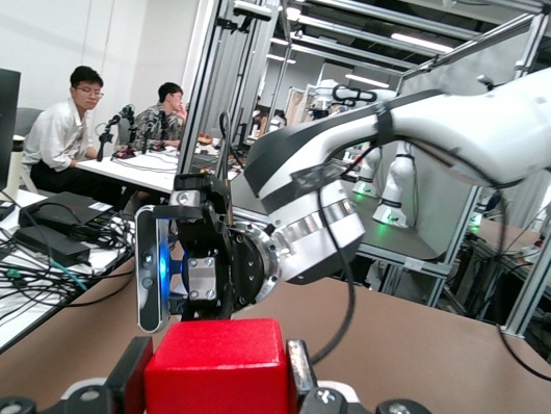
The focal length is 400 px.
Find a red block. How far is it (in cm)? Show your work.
Location: (215, 373)
Edges: (146, 388), (287, 385)
Size in the image = sqrt((287 - 146)^2 + (388 - 385)^2) = 141 px
Real size ≈ 4.7 cm
Distance from the camera = focal length * real size / size in the image = 400 * 4.7 / 141 = 13.3 cm
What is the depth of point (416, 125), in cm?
43.7
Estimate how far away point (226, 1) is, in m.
1.257
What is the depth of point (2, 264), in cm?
86.0
